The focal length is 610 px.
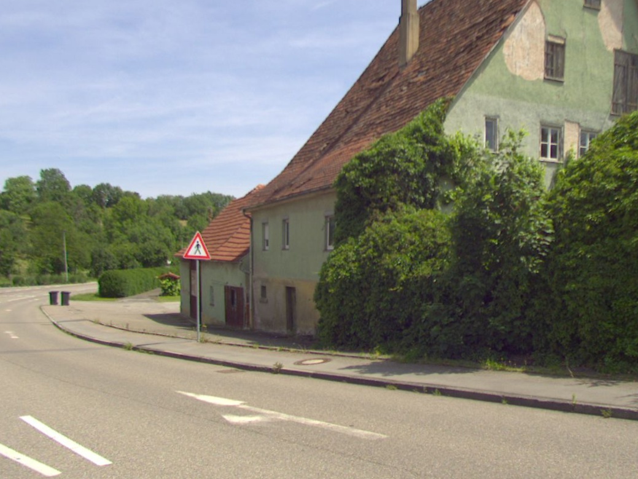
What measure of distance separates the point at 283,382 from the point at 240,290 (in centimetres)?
1609

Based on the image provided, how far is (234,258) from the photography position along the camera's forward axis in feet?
91.2

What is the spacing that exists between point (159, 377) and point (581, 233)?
8.13 meters

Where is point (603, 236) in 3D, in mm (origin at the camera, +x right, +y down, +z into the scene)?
(4614, -56, 9656)

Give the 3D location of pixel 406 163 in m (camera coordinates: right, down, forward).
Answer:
(2.19, -1.83, 15.19)

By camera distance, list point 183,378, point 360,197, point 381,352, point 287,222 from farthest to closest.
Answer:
point 287,222 → point 360,197 → point 381,352 → point 183,378

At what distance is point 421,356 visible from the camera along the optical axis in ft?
36.9

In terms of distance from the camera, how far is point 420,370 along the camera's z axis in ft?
34.7

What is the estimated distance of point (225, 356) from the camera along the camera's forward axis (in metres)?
14.4

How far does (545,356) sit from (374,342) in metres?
4.18

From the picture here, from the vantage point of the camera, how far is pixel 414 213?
49.9ft

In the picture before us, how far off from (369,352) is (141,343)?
8.63 metres

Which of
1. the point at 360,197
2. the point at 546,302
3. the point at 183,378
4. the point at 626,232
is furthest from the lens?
the point at 360,197

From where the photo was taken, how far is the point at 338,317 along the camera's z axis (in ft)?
46.2

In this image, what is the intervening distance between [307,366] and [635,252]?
6315mm

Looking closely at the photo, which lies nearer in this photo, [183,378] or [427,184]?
[183,378]

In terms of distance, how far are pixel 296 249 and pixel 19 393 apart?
12385mm

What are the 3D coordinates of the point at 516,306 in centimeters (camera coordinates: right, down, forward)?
(350, 114, 1054)

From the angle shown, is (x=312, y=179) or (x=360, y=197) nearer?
(x=360, y=197)

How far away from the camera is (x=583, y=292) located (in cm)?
941

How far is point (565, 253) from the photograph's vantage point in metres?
9.92

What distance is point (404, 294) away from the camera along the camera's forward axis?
12.8 meters

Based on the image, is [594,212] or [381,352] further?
[381,352]
